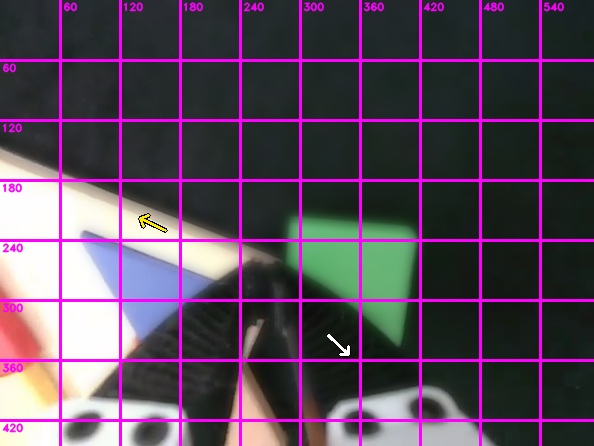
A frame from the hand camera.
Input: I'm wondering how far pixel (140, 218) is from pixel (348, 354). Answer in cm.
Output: Roughly 6.9 cm.
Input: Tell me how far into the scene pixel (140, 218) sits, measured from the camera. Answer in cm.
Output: The depth is 12.1 cm.
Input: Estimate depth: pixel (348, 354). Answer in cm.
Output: That's 9.2 cm.
